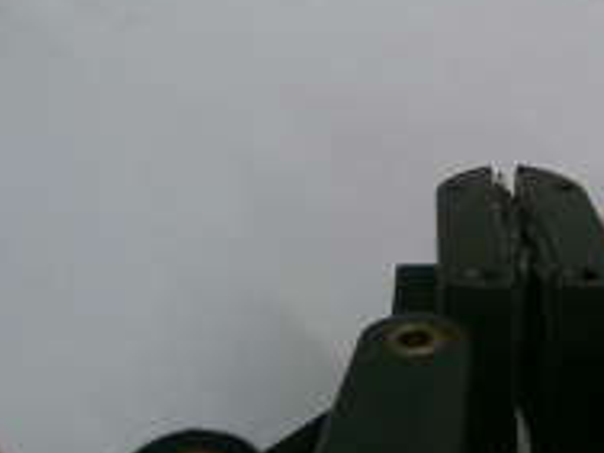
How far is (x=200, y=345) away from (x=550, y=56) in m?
0.130

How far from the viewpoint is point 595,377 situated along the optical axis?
74 millimetres

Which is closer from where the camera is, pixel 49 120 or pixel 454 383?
pixel 454 383

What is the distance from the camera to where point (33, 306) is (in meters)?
0.164

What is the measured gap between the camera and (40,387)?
15.5cm

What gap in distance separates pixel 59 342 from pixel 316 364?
0.053 m

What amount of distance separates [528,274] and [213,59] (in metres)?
0.140

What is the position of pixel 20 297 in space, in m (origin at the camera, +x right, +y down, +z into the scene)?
(-0.059, 0.015, 0.166)

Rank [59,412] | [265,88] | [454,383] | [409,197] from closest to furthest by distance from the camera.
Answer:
[454,383]
[59,412]
[409,197]
[265,88]

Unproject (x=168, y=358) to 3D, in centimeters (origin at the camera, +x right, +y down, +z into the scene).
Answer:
(-2.7, 2.7, 15.6)

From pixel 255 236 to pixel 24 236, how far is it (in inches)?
2.02

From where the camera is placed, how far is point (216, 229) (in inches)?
6.78

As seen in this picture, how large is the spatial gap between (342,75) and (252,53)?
0.027 meters

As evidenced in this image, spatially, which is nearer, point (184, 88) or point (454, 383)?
point (454, 383)

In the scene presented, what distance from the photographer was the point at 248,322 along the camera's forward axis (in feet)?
0.523

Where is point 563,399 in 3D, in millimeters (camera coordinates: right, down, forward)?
(29, 20, 75)

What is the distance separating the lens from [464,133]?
185mm

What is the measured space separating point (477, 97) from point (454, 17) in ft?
0.111

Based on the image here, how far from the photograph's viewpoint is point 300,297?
0.162 meters

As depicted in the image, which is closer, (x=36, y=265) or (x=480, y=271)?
(x=480, y=271)

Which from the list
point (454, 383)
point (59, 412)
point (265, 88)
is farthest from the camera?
point (265, 88)

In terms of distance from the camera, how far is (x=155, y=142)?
0.187 m

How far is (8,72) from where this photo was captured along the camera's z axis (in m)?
0.201
